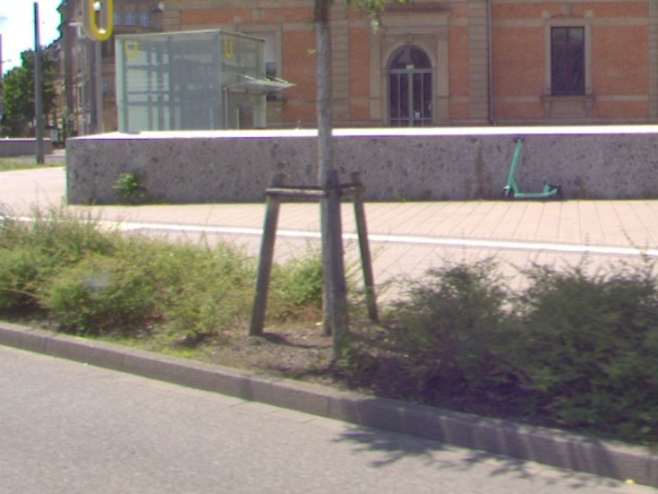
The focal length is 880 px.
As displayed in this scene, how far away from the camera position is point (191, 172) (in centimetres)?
1895

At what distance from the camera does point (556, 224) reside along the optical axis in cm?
1247

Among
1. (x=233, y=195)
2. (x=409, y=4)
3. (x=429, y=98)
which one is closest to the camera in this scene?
(x=409, y=4)

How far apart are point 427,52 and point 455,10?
74.2 inches

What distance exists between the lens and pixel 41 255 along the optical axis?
8514mm

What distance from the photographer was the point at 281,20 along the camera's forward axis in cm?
3581

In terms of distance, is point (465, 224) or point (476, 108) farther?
point (476, 108)

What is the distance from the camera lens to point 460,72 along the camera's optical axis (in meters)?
33.4

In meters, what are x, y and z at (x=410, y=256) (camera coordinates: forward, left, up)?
(10.33, -0.95, -0.12)

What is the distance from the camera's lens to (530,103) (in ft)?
110

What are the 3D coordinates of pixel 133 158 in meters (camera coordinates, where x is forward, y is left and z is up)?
(19.43, 3.86, 1.79)

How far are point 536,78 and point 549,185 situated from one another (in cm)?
1889

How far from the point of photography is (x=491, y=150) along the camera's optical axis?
16421 millimetres

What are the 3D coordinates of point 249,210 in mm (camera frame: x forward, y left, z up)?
(16572, 1354, 648)

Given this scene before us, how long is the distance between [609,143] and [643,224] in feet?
12.7

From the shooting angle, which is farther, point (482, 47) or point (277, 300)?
point (482, 47)

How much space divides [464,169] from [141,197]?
6832 millimetres

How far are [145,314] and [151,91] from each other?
2110 cm

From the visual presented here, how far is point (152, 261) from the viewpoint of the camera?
8151mm

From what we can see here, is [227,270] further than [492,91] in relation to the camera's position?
No

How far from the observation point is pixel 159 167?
1922cm

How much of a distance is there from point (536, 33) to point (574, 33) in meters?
1.55

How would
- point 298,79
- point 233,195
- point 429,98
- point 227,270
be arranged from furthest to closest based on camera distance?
point 429,98 → point 298,79 → point 233,195 → point 227,270
